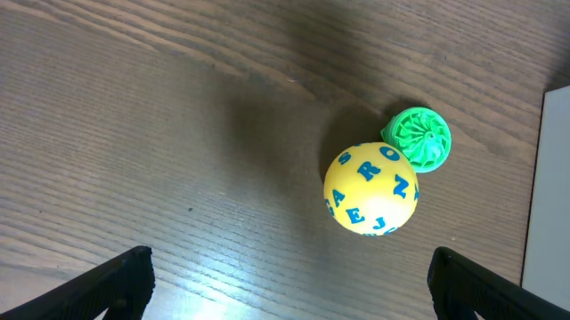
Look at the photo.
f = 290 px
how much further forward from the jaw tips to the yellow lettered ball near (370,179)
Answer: 8.7 centimetres from the fingertips.
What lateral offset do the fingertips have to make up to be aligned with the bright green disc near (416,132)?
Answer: Best guess: 9.9 centimetres to the right.
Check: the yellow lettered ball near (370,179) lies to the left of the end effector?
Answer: No
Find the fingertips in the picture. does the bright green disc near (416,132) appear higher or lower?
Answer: The bright green disc near (416,132) is higher in the picture.
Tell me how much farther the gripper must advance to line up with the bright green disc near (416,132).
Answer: The bright green disc near (416,132) is 13.6 centimetres ahead.
